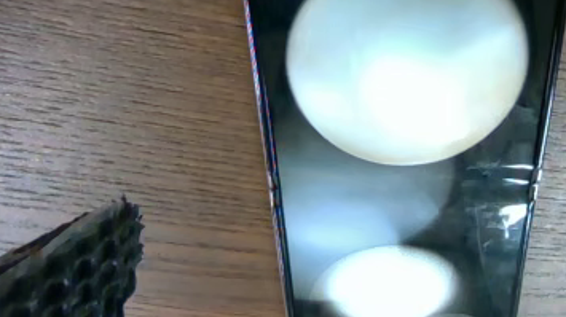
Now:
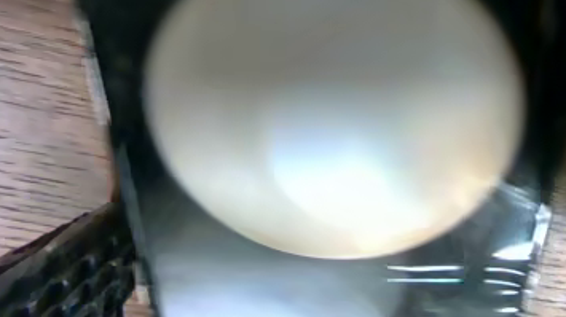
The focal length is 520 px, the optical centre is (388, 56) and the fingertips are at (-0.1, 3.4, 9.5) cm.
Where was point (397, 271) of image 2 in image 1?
[446, 173]
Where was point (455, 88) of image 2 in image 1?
[487, 40]
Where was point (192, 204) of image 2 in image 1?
[308, 128]
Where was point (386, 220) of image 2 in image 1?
[444, 131]
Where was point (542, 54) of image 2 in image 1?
[541, 18]
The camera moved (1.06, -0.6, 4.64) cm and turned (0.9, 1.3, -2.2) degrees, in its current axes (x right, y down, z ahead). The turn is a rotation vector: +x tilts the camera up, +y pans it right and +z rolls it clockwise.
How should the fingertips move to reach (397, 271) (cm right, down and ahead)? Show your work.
Match in image 1: (446, 173)
Lens distortion: small
Corrected for the turn = (446, 173) rotated by (-0.9, -1.3, 2.2) degrees = (430, 183)
Disparity in y = 183 − 271 = -88 px
Pixels from centre = 183 − 56 = 127 px
Depth = (focal length × move down − pixels from centre × move ahead) ÷ disparity = (520 × (-0.6) − 127 × 4.64) ÷ (-88) = (-312 − 589.28) ÷ (-88) = -901.28 ÷ (-88) = 10.2 cm
Right of the camera = (x − centre x) × depth ÷ focal length = (397 − 388) × 10.2 ÷ 520 = 0.2 cm
Down from the camera = (y − centre y) × depth ÷ focal length = (271 − 56) × 10.2 ÷ 520 = 4.2 cm
Offset = (right, down, depth) − fingertips = (0.2, 4.2, 10.2) − (-0.1, 3.4, 9.5) = (0.3, 0.8, 0.7) cm
Would closing now pinch that exact spot? maybe
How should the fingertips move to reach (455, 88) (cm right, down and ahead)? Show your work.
Match in image 1: (487, 40)
Lens distortion: small
Corrected for the turn = (487, 40) rotated by (-0.9, -1.3, 2.2) degrees = (475, 52)
Disparity in y = 52 − 88 = -36 px
Pixels from centre = 52 − 56 = -4 px
Depth = (focal length × move down − pixels from centre × move ahead) ÷ disparity = (520 × (-0.6) − (-4) × 4.64) ÷ (-36) = (-312 − (-18.56)) ÷ (-36) = -293.44 ÷ (-36) = 8.2 cm
Right of the camera = (x − centre x) × depth ÷ focal length = (455 − 388) × 8.2 ÷ 520 = 1.1 cm
Down from the camera = (y − centre y) × depth ÷ focal length = (88 − 56) × 8.2 ÷ 520 = 0.5 cm
Offset = (right, down, depth) − fingertips = (1.1, 0.5, 8.2) − (-0.1, 3.4, 9.5) = (1.2, -2.9, -1.3) cm
Would closing now pinch that exact spot? no
